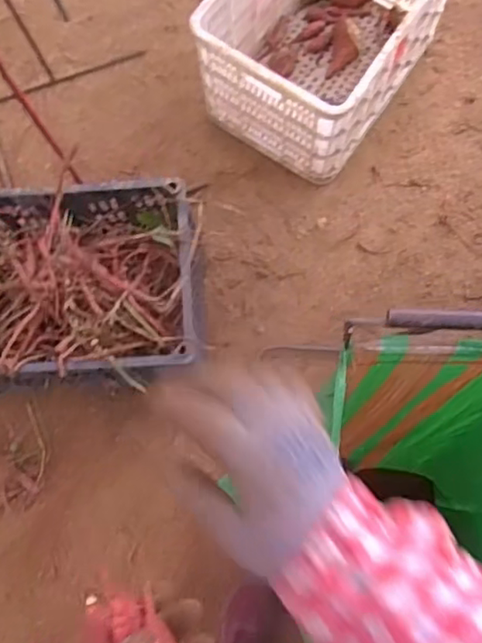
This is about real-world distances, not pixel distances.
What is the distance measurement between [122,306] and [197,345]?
0.514 ft

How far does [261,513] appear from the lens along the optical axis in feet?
1.05

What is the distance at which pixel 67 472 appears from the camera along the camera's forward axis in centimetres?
129.2

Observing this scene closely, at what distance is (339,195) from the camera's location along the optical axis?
1.41 metres

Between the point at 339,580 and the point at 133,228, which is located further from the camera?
the point at 133,228

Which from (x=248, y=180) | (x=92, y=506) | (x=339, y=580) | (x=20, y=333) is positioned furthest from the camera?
(x=248, y=180)

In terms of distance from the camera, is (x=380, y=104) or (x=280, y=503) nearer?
(x=280, y=503)

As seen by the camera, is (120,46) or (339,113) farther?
(120,46)

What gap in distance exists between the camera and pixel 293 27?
58.79 inches

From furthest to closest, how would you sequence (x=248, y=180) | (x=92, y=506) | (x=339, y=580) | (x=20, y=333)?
(x=248, y=180)
(x=92, y=506)
(x=20, y=333)
(x=339, y=580)

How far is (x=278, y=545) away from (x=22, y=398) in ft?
3.66

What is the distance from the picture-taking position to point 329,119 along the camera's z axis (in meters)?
1.16

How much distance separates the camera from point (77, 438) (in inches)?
51.38

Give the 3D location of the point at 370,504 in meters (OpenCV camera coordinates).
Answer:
(0.071, 0.100, 0.335)

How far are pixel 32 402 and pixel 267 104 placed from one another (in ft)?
2.58

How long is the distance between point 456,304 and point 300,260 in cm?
36.0

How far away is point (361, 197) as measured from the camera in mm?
1401

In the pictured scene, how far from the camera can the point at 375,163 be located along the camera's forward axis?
1415 millimetres

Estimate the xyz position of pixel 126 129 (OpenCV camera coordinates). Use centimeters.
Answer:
(-26.5, -44.8, 144.8)

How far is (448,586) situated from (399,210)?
3.889ft

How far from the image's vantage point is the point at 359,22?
4.905ft

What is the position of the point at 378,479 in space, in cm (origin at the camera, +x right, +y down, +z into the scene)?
(26.5, 30.2, 117.5)

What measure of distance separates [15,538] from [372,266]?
3.061ft
